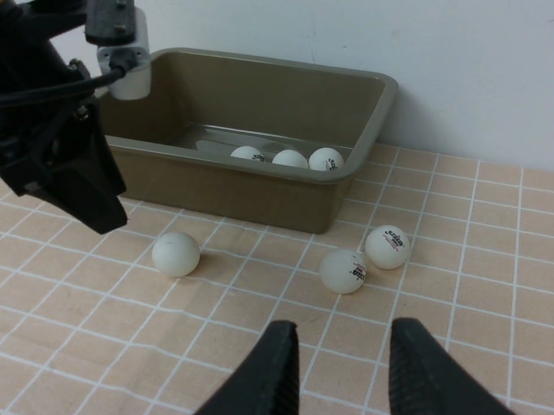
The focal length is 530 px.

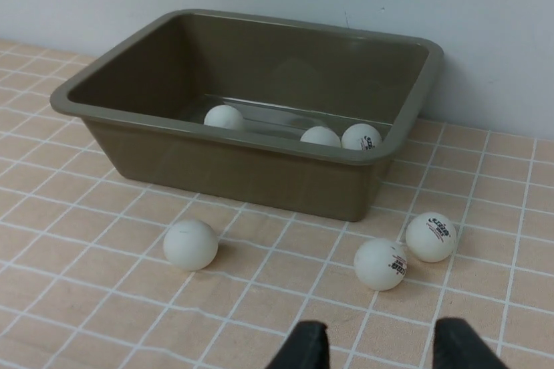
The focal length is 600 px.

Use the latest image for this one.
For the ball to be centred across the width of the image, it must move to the right.
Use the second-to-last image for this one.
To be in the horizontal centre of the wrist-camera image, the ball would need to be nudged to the right.
